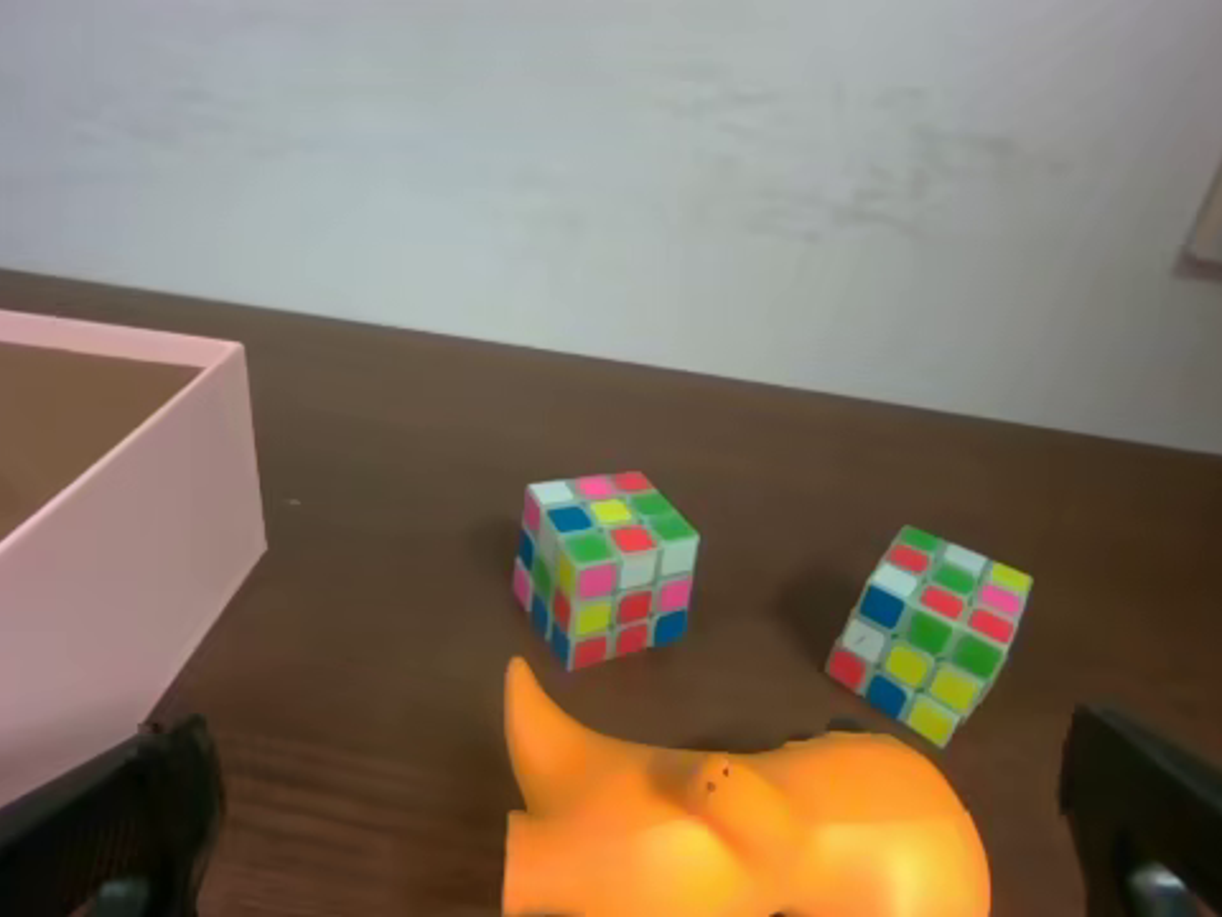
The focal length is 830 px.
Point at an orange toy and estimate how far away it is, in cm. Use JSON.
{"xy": [815, 829], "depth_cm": 21.9}
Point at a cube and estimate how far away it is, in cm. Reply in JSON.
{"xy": [922, 648], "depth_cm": 31.9}
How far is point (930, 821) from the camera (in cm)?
22.5
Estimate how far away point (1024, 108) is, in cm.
51.7
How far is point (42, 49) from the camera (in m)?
0.556
